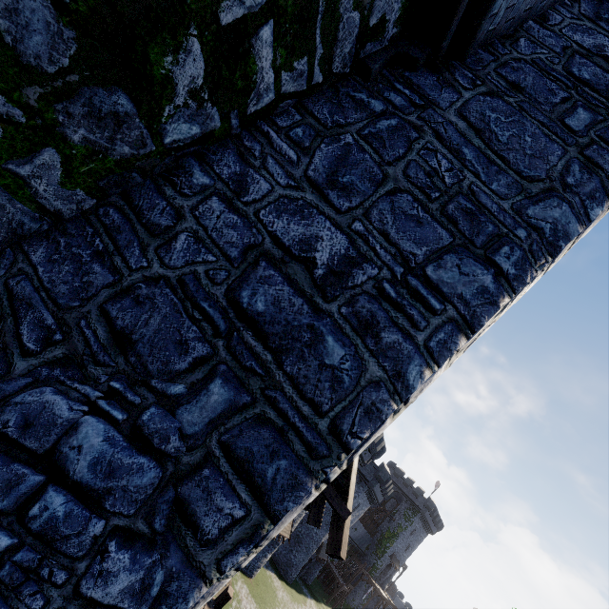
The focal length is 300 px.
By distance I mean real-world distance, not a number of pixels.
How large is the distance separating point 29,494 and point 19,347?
3.34 feet

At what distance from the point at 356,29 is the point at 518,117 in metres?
2.03

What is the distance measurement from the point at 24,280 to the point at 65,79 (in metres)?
1.46

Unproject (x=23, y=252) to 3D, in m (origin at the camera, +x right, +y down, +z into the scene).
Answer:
(-2.24, -0.41, 2.42)

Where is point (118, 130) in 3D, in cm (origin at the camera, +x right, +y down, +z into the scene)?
(-139, -130, 228)

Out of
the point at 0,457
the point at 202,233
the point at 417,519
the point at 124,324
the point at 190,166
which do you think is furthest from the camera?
the point at 417,519

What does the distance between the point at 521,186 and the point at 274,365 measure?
3034 millimetres

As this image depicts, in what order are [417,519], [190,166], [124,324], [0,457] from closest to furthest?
[0,457] < [124,324] < [190,166] < [417,519]

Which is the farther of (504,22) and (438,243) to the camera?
(504,22)

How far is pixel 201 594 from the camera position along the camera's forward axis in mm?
1879

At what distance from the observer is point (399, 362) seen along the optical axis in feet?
7.77

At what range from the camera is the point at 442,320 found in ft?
8.23

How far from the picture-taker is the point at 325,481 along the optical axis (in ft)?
7.43

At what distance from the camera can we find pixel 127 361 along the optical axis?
2.20m

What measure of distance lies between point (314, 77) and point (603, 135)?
3303 millimetres

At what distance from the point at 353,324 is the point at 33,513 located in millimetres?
2232

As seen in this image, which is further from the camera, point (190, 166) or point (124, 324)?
point (190, 166)

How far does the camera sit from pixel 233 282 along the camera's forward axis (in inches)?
97.5

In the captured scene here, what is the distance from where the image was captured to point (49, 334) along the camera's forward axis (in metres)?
2.23

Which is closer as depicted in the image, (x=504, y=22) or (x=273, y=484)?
(x=273, y=484)

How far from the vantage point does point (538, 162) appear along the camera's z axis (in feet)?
10.5

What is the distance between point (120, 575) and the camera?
1.71m

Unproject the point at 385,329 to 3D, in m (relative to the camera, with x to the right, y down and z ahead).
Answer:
(0.65, 0.20, 2.44)
